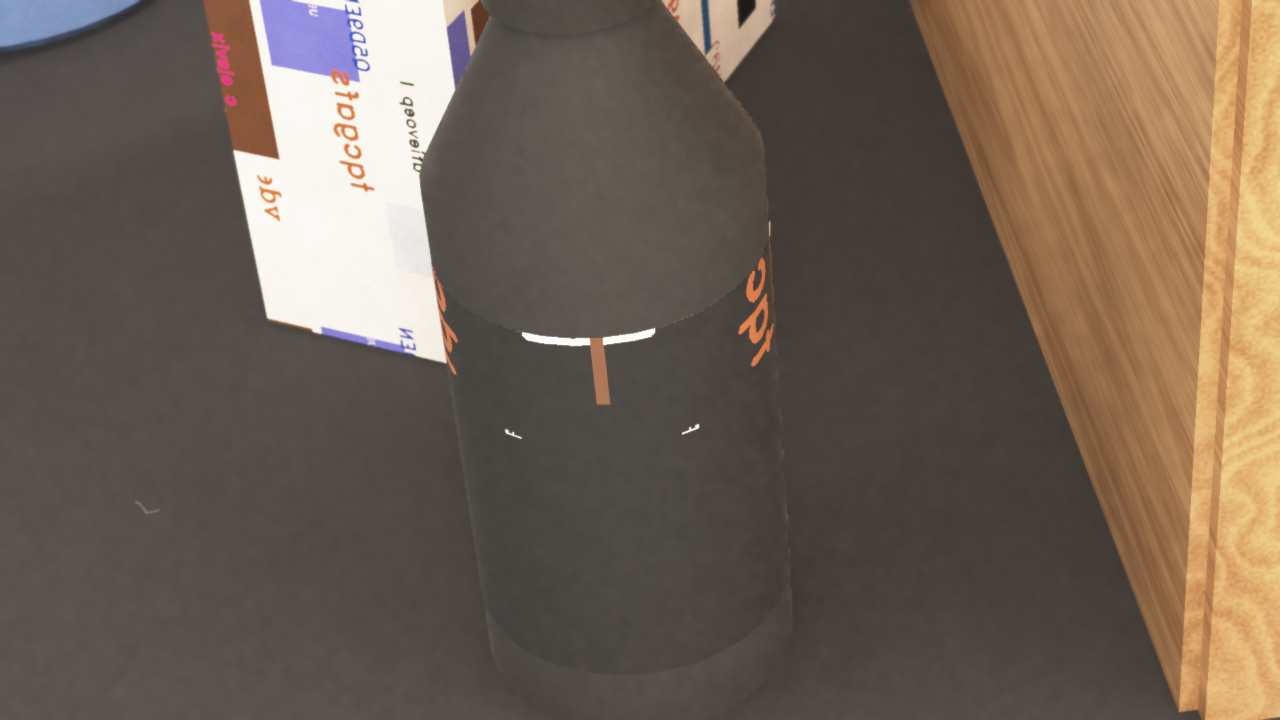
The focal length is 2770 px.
The depth of the spot at (x=1231, y=70) is 421 mm.
For the spot at (x=986, y=210) versus the spot at (x=639, y=708), closer to the camera is the spot at (x=639, y=708).
In this image, the depth of the spot at (x=459, y=303) is roughly 465 mm.
Of the spot at (x=5, y=32) and the spot at (x=1074, y=592), the one farther from the camera is the spot at (x=5, y=32).
The camera is separated from the spot at (x=385, y=215) by 584 mm.
distance from the spot at (x=459, y=303) to the spot at (x=5, y=32) is roughly 295 mm
